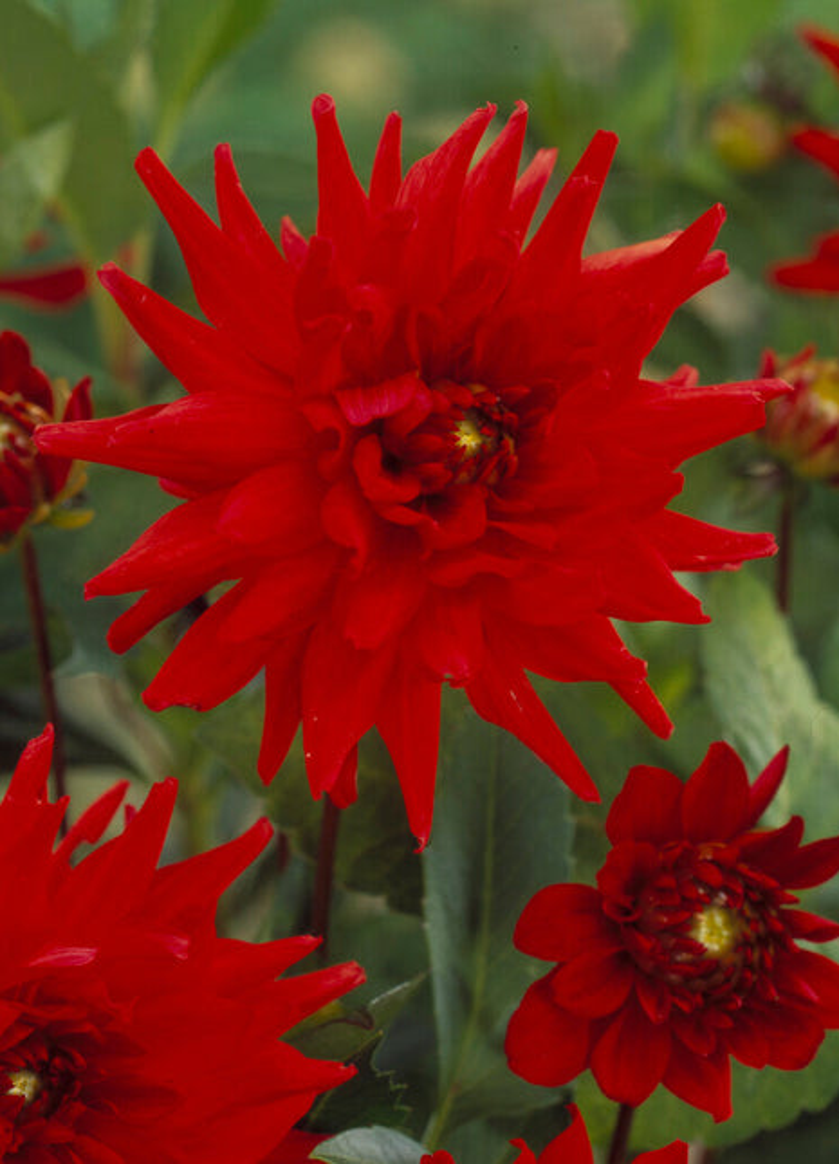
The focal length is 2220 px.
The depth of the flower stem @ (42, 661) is 445 mm.
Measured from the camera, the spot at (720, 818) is 389 mm away.
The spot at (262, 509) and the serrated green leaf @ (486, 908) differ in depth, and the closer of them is the spot at (262, 509).
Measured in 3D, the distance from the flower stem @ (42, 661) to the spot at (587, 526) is 131 mm.
